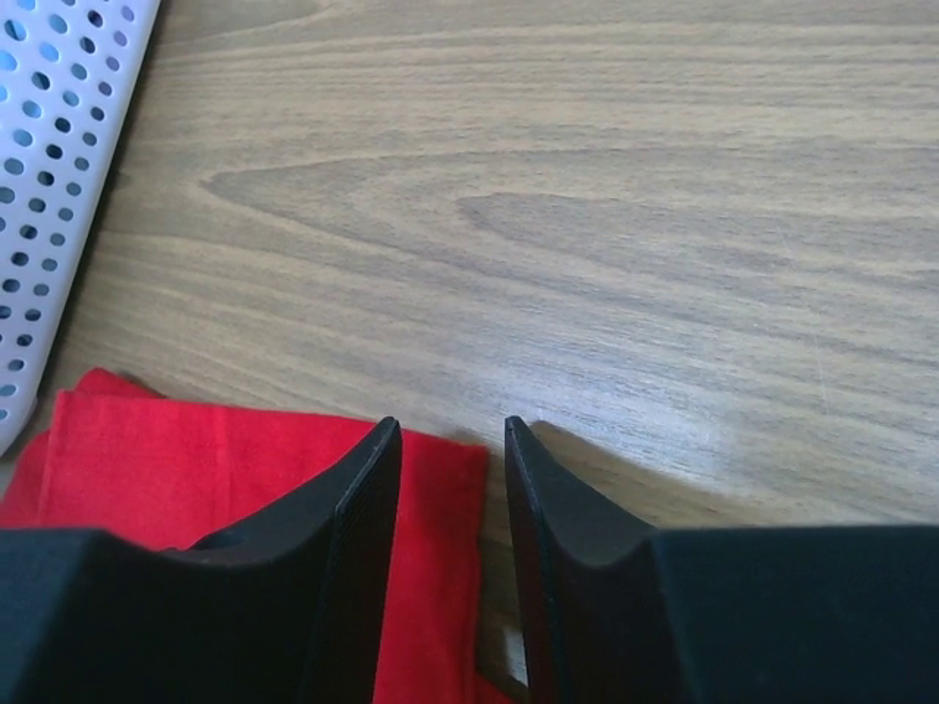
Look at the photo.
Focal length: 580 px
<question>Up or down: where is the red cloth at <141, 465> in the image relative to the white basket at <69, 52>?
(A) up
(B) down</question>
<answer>(B)</answer>
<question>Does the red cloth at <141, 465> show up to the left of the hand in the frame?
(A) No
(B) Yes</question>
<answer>(B)</answer>
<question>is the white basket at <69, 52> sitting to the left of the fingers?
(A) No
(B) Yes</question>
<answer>(B)</answer>
